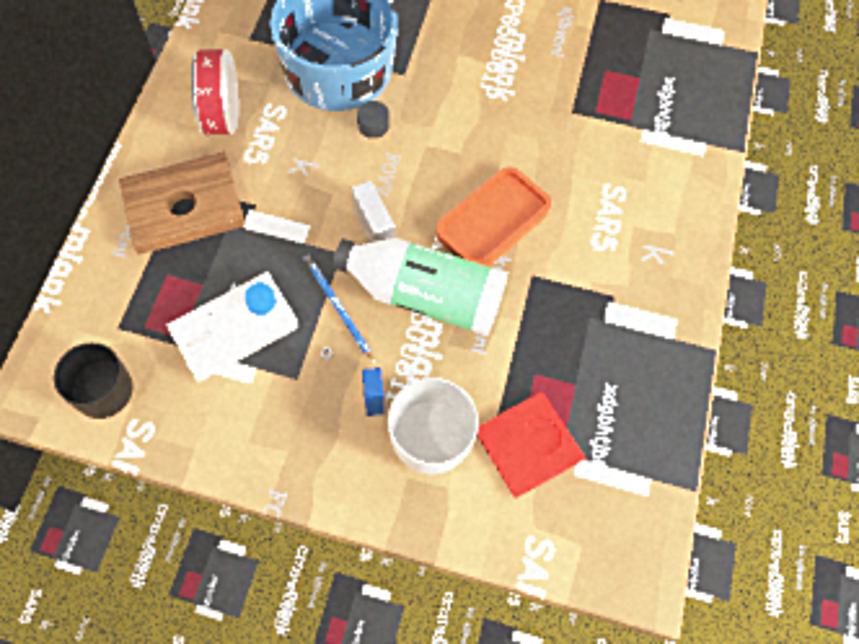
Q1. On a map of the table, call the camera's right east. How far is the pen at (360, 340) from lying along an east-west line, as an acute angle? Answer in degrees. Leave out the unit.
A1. 58

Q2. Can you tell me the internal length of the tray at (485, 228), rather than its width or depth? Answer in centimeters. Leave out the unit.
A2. 10.0

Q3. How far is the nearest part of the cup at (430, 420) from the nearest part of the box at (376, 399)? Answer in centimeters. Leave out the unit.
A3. 0.9

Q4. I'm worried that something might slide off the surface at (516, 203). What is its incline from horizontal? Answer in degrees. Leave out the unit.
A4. 1

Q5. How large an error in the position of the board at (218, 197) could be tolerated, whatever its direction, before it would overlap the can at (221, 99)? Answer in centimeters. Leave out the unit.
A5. 1.8

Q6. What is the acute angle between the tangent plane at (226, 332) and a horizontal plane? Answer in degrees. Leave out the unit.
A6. 1

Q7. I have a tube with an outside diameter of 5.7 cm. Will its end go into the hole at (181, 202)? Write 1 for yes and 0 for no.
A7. 0

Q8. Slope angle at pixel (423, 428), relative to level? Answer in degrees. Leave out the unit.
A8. 0

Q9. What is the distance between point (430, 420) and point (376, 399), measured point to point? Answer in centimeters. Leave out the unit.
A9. 6.5

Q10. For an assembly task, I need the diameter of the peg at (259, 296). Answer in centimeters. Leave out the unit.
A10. 2.8

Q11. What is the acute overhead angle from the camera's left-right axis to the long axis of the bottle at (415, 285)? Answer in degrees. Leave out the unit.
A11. 19

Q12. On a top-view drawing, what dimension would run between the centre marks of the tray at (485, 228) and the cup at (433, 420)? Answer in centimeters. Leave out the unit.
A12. 23.2

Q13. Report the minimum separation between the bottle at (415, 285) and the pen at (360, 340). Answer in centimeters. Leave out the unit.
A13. 1.8

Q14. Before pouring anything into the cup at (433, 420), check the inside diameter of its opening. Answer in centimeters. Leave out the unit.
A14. 7.3

